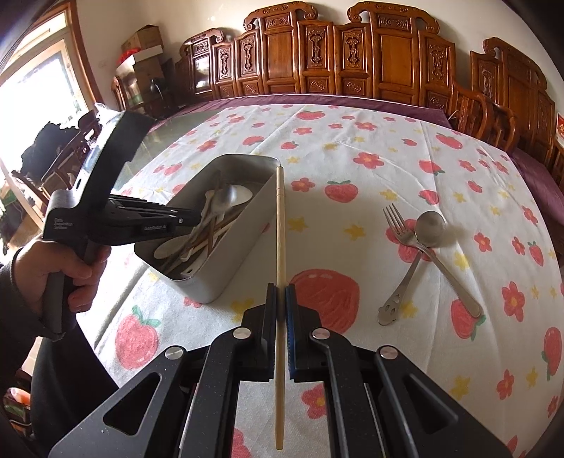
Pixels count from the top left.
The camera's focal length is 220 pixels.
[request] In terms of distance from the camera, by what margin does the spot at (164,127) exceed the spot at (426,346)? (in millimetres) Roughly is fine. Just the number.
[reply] 614
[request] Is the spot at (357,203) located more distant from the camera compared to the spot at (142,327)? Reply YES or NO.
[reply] YES
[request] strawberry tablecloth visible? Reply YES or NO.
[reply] YES
